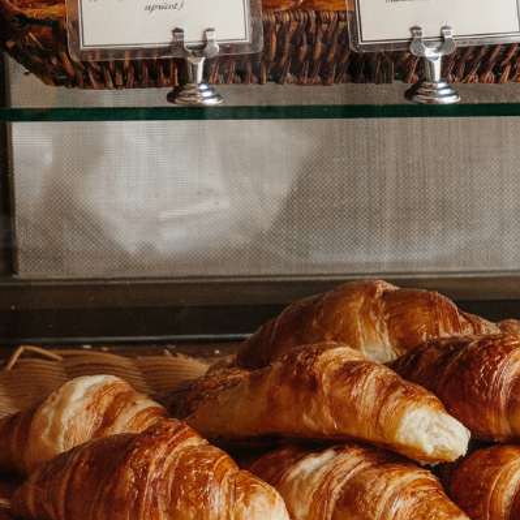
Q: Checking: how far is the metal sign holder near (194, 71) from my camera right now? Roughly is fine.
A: It's roughly 788 millimeters from the lens.
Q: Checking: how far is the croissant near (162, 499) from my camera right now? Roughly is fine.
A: It's roughly 746 millimeters from the lens.
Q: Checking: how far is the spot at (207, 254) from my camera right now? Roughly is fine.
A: It's roughly 1098 millimeters from the lens.
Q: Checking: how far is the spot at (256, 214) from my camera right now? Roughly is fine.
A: It's roughly 1097 millimeters from the lens.
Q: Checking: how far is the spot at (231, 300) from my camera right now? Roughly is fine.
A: It's roughly 1105 millimeters from the lens.
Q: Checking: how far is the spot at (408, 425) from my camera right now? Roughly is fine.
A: It's roughly 765 millimeters from the lens.
